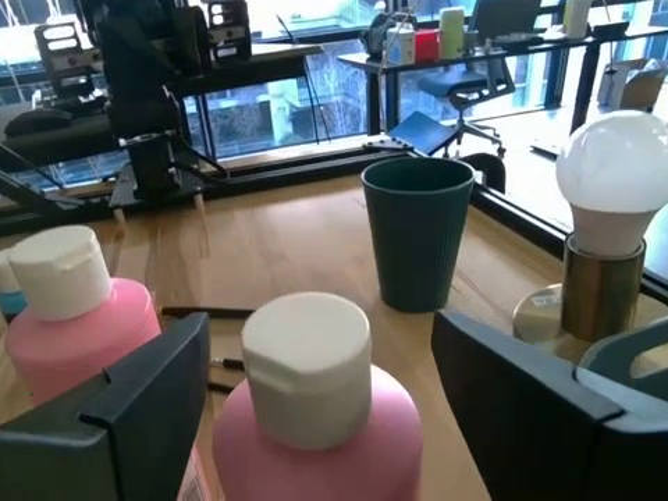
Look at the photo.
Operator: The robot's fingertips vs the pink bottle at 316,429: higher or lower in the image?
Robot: higher
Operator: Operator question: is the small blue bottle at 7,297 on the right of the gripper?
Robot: nope
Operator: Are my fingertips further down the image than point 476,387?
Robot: nope
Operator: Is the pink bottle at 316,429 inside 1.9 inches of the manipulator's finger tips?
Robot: yep
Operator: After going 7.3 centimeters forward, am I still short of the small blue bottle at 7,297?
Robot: yep
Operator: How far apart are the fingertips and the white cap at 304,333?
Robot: approx. 2 centimeters
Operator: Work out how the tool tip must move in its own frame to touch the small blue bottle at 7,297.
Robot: 20 centimeters to the left, then 8 centimeters down, then 17 centimeters forward
